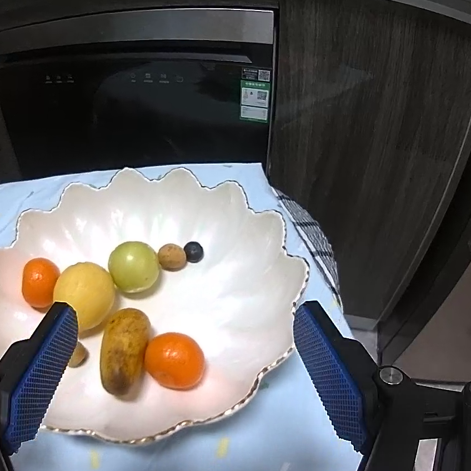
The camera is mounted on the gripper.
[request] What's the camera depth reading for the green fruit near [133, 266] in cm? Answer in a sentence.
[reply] The green fruit near [133, 266] is at a depth of 29.5 cm.
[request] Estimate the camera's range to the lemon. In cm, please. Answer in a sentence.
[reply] The distance from the camera to the lemon is 26.6 cm.
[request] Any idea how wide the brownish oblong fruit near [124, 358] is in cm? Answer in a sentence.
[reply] The width across the brownish oblong fruit near [124, 358] works out to 3.1 cm.
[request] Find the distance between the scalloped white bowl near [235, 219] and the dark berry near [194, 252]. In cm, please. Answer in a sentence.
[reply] Measured in 3D, the distance from the scalloped white bowl to the dark berry is 5.3 cm.
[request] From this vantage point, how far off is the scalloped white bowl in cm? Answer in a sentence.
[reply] In this image, the depth of the scalloped white bowl is roughly 33.1 cm.
